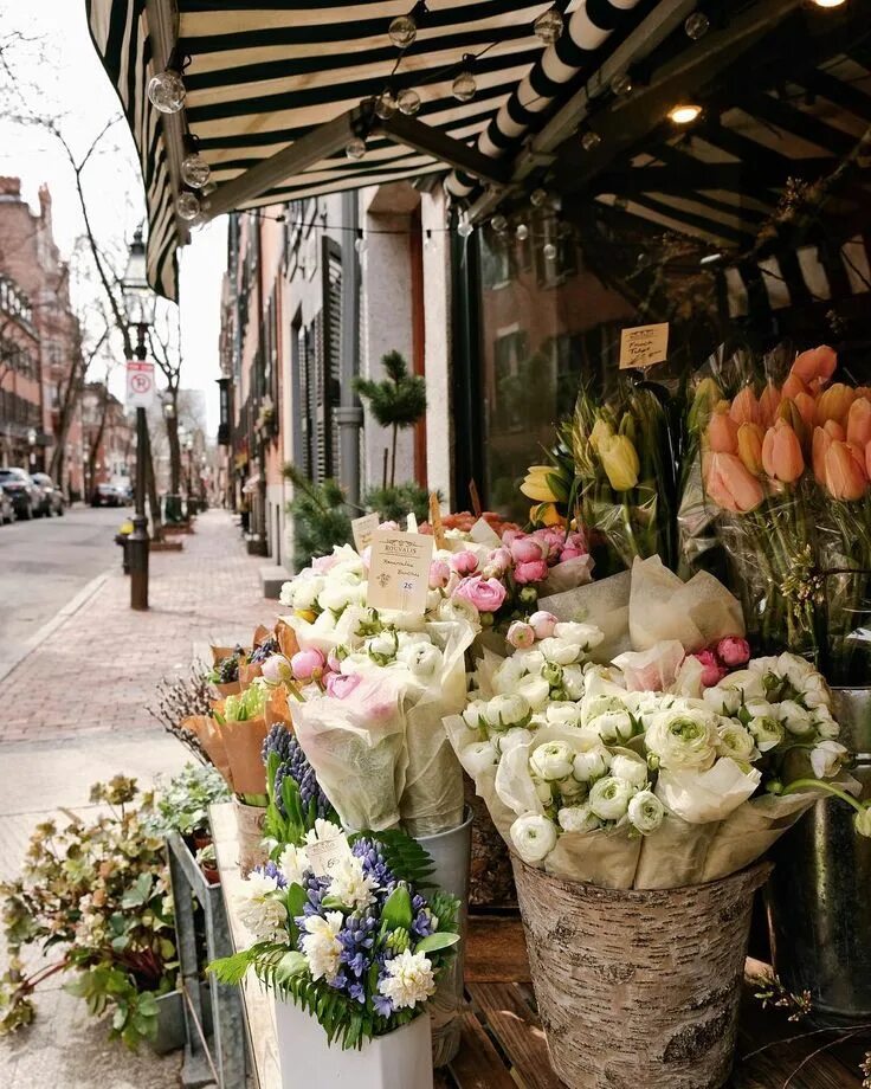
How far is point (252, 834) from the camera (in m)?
1.787
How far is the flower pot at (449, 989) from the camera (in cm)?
133.8
